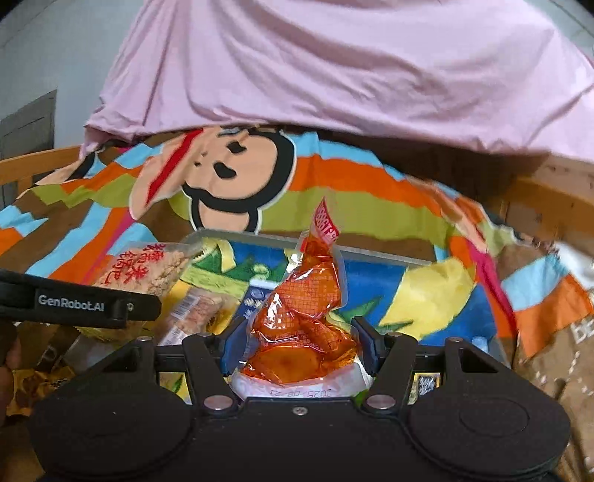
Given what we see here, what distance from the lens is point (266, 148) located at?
488 mm

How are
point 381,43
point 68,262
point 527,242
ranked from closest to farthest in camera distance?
1. point 68,262
2. point 527,242
3. point 381,43

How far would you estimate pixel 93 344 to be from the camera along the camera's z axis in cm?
18.3

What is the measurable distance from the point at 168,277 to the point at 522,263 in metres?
0.419

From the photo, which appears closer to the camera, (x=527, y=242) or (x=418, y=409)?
(x=418, y=409)

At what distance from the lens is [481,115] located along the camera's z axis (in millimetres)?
411

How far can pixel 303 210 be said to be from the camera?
40.4 cm

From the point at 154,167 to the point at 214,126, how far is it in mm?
169

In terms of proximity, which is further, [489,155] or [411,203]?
[489,155]

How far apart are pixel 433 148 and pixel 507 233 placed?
443 mm

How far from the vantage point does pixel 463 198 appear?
1.517ft

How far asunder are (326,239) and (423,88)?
1.556 feet

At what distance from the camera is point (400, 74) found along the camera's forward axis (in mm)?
433

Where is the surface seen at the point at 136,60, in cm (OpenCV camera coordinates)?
(-50.2, -60.0, 58.1)

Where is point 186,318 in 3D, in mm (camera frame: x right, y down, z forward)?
(-97, 54, 219)

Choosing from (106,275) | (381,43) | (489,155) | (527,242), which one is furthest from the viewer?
(489,155)

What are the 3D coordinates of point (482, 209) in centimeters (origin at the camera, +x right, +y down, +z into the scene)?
(33.4, -8.5, 42.4)

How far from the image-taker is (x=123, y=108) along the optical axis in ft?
1.875

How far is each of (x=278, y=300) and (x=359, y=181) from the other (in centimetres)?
34.7

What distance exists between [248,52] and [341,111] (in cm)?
32.1

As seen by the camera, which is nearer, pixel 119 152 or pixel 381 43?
pixel 381 43

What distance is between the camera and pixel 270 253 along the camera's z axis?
349 mm

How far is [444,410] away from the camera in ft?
0.159
